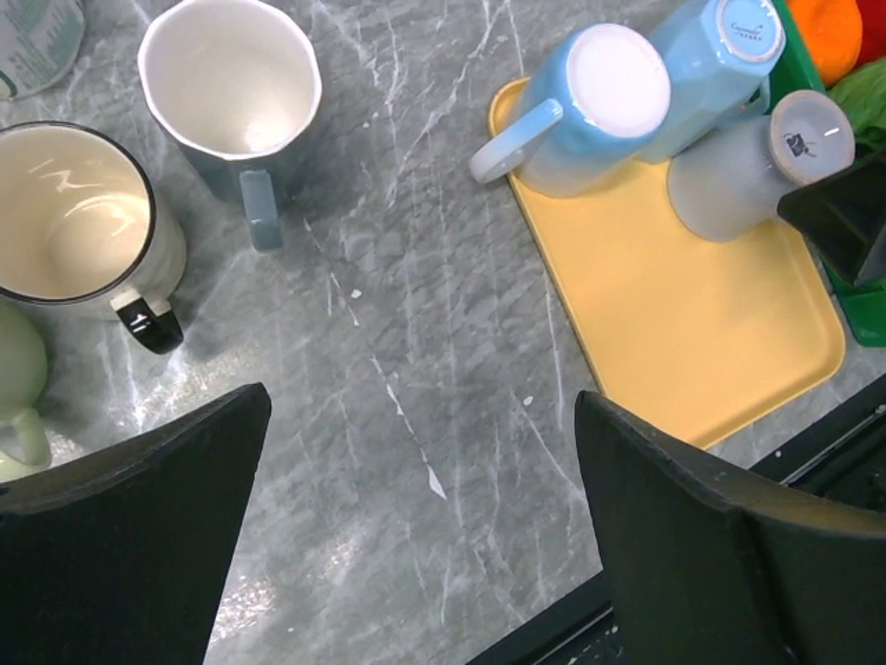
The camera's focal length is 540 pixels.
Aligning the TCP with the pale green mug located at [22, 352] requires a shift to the left.
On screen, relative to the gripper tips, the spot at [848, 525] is lower.
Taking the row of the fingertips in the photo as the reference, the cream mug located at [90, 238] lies above it.
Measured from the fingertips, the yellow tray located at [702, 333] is 0.347m away.
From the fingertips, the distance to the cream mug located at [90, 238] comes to 0.284m.
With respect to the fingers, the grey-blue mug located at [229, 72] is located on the left.
